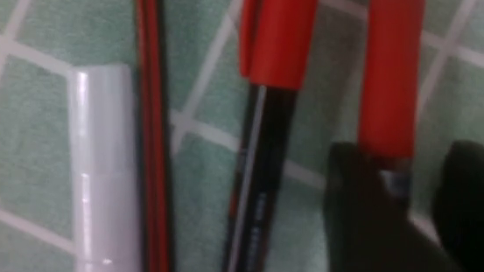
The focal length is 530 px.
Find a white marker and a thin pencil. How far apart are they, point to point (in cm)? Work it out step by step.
White marker: pixel (103, 168), depth ≈ 12.3 cm
Thin pencil: pixel (147, 45), depth ≈ 13.0 cm
Offset in the image plane ≈ 3.1 cm
Depth offset = 13.0 - 12.3 = 0.7 cm
Total distance = √(offset in the image plane² + depth offset²) = √(3.1² + 0.7²) = 3.2 cm
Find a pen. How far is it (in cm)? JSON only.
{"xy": [389, 50], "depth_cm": 11.3}
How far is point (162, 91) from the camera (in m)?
0.13
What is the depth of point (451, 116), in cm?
12.8
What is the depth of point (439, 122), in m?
0.13
